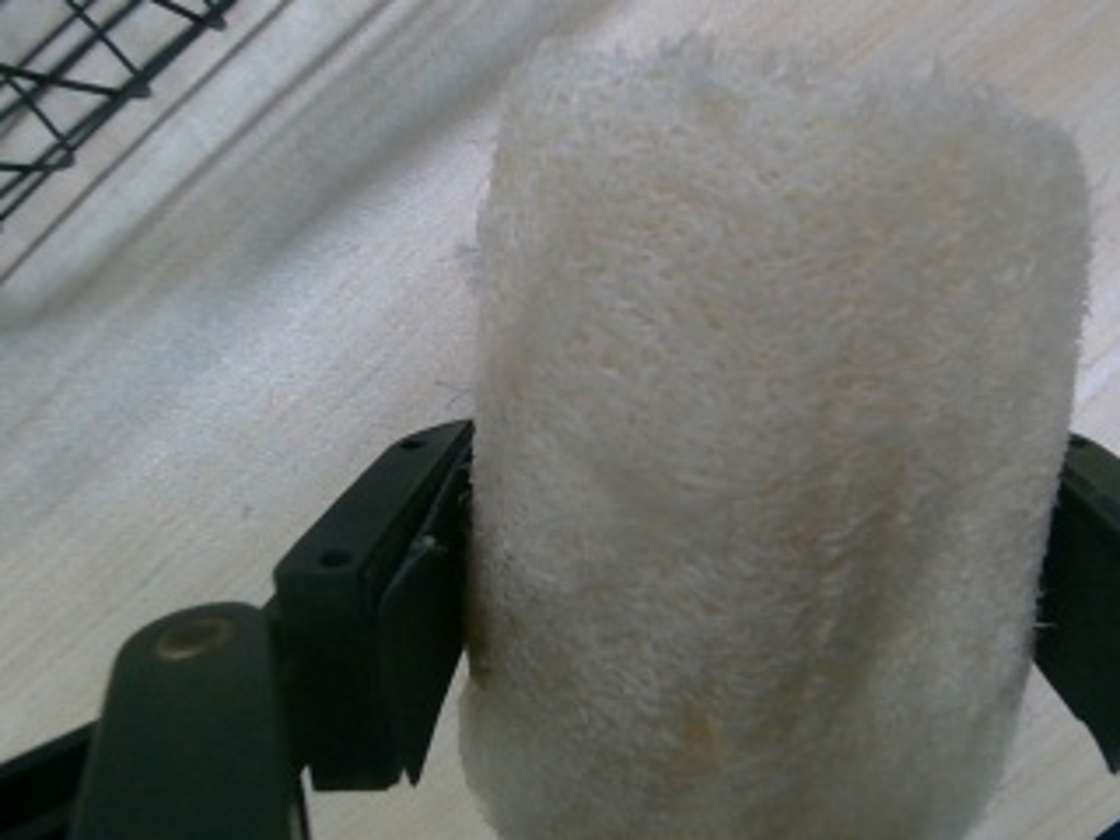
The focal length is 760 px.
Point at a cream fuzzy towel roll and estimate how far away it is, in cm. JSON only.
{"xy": [778, 435], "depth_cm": 6.2}
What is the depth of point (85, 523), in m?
0.12
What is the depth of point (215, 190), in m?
0.11
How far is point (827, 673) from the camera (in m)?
0.07
